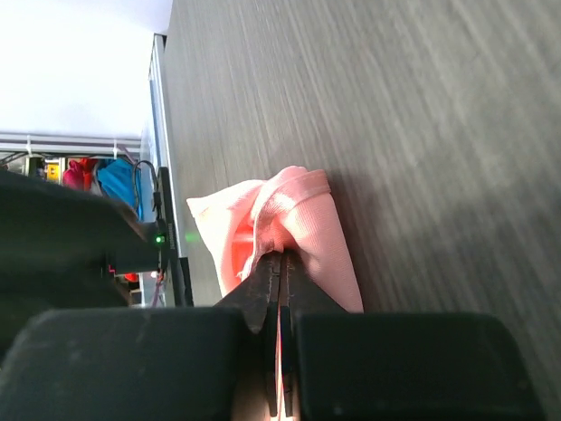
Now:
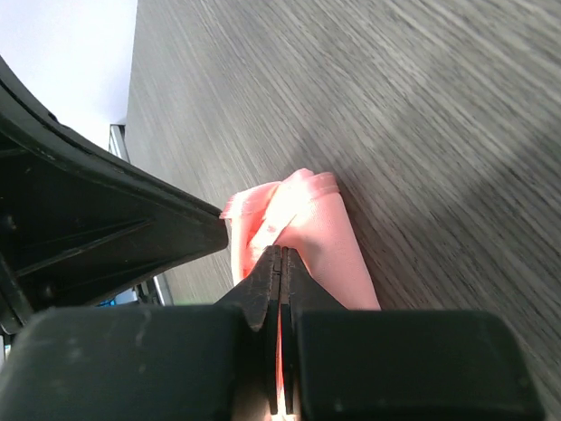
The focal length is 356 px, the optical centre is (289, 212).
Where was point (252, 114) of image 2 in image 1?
[276, 76]
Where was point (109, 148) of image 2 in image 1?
[150, 58]
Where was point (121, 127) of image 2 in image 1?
[164, 38]
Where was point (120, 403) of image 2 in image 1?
on the gripper
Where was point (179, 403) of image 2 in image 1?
on the gripper
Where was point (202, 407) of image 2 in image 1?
on the gripper
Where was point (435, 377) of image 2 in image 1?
on the gripper
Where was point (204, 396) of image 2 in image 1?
on the gripper
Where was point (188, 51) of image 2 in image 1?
out of view
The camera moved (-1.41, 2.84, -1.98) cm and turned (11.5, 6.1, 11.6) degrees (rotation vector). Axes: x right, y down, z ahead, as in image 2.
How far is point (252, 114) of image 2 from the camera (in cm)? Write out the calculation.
In image 1: (276, 76)
Lens distortion: small
With the camera's turn undone = (276, 76) rotated by (-11.5, -6.1, -11.6) degrees = (220, 160)
Shift in y = 160 - 114 = 46 px
Pixels from centre = 160 - 212 = -52 px
Depth = (focal length · move down - pixels from centre · move ahead) / shift = (356 · 2.84 - (-52) · (-1.98)) / 46 = (1011.04 - 102.96) / 46 = 908.08 / 46 = 19.7 cm
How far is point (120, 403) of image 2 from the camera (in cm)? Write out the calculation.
In image 1: it moves with the camera, so can't triangulate
Estimated depth ≈ 2.9 cm
